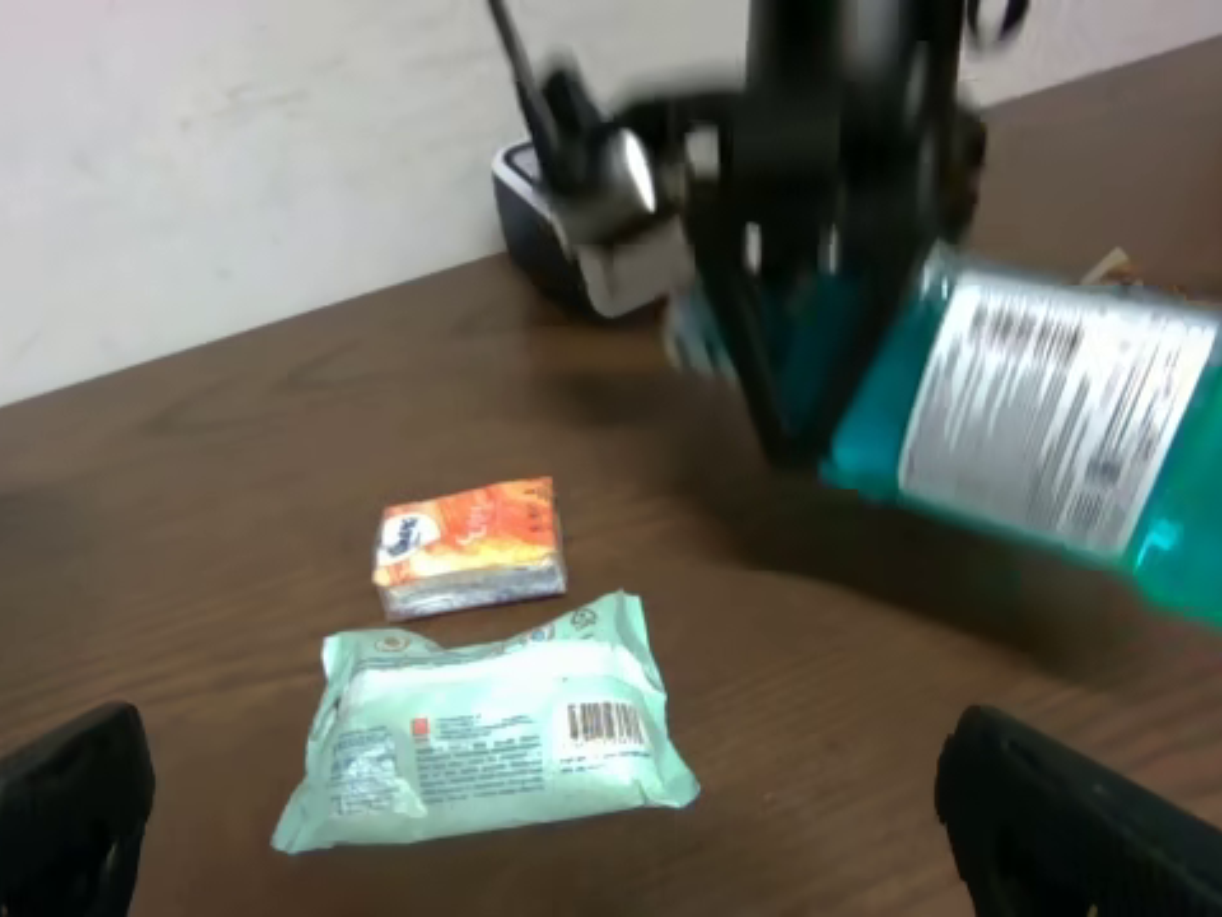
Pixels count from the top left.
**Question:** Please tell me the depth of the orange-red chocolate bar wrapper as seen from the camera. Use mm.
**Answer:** 322

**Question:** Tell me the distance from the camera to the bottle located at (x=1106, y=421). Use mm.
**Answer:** 201

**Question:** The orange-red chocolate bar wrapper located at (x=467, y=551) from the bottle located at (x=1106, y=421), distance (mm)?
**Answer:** 211

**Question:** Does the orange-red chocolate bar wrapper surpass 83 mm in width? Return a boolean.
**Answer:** false

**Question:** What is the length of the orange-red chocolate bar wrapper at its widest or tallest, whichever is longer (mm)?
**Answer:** 74

